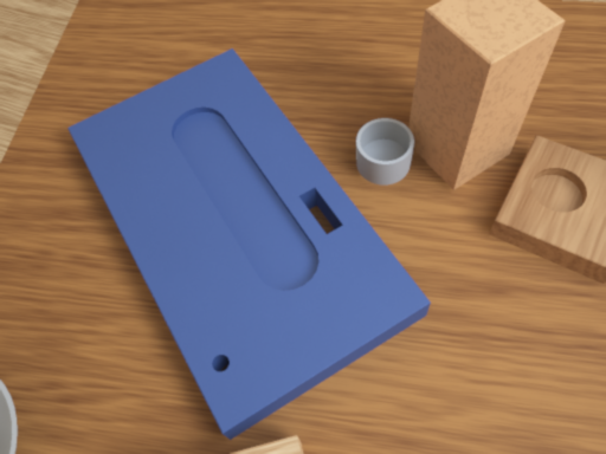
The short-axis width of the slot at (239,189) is 3.5 cm.
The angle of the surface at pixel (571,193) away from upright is 90 deg.
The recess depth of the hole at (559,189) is 0.7 cm.
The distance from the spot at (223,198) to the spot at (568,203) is 19.7 cm.
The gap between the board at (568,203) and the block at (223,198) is 5.9 cm.
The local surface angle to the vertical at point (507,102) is 0 deg.
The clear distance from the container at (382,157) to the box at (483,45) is 0.4 cm.
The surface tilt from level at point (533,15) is 0 deg.
